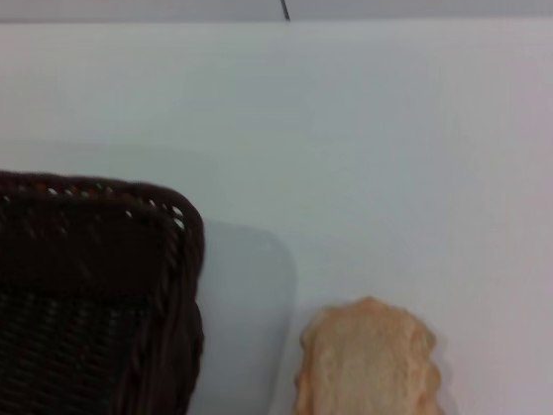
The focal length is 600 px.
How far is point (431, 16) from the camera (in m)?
0.451
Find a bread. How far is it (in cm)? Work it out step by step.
Location: (366, 360)
Endpoints: (301, 355), (431, 355)
Apparent span = 431 - 301 = 130 px
Physical span ≈ 5.8 cm
Distance = focal length × physical span / apparent span = 600 × 5.8 / 130 = 26.8 cm
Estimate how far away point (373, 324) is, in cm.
27.6
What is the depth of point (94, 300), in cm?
36.5
